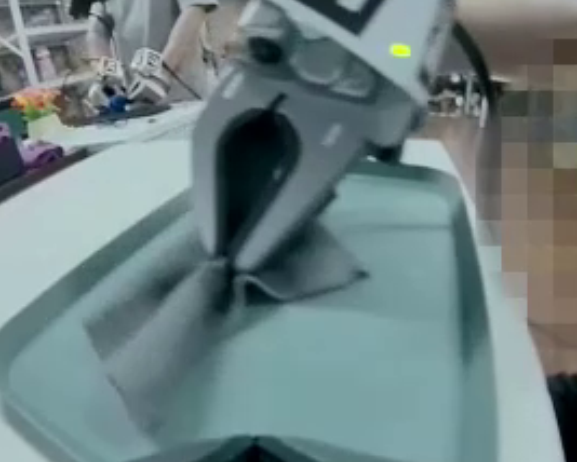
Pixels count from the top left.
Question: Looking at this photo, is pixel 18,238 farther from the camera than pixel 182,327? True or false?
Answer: True

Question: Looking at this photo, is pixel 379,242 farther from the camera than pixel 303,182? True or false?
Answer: True

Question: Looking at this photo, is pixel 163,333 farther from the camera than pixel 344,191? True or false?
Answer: False

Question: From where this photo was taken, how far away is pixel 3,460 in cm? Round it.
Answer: 8 centimetres

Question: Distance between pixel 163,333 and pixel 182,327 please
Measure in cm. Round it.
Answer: 1 centimetre

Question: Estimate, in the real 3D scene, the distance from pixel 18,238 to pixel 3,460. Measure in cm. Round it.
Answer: 26 centimetres

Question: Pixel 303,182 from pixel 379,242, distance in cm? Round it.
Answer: 9 centimetres

